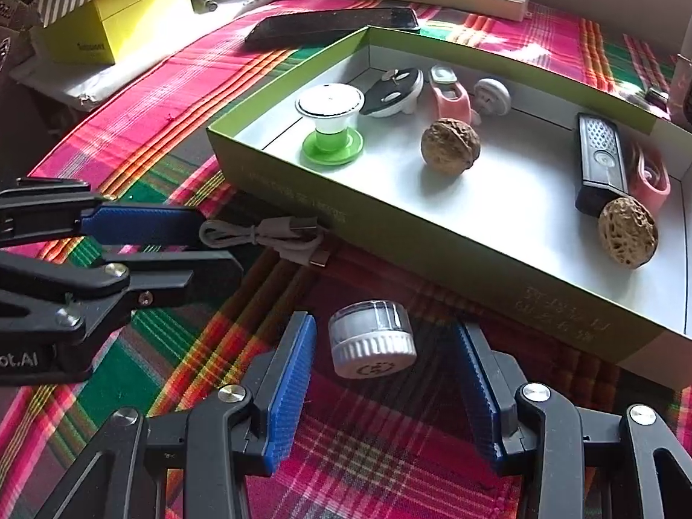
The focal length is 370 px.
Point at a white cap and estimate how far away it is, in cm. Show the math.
Position in the image: (370, 336)
Endpoints: (331, 347), (410, 331)
Apparent size = sqrt((410 - 331)^2 + (347 - 331)^2) = 81 px
Actual size ≈ 2.5 cm
Depth = focal length * actual size / apparent size = 370 * 2.5 / 81 = 11.4 cm
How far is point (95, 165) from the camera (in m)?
0.210
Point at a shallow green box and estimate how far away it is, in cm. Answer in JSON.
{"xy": [501, 233], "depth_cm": 16.1}
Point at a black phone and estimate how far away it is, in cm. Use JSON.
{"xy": [307, 28], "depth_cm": 30.1}
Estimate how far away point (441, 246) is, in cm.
12.5
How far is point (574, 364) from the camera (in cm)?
12.3
